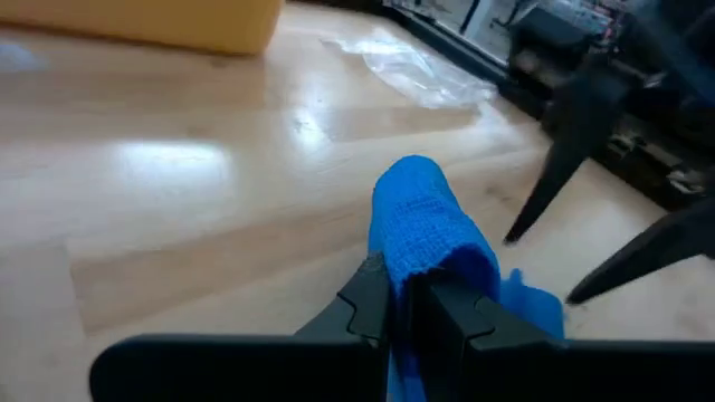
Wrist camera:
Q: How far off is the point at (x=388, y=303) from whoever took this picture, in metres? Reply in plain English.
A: The range from the camera to the point at (x=388, y=303) is 0.072 metres.
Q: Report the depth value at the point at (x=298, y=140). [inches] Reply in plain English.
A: The distance from the camera to the point at (x=298, y=140) is 10.1 inches.
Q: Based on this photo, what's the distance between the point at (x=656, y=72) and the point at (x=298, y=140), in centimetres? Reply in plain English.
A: Measured point to point, the point at (x=656, y=72) and the point at (x=298, y=140) are 20.0 centimetres apart.
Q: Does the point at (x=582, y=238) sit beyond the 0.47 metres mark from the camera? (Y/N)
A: N.
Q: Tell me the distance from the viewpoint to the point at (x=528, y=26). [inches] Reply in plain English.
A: The distance from the camera to the point at (x=528, y=26) is 6.9 inches.
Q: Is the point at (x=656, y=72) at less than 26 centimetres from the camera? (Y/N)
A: Y.
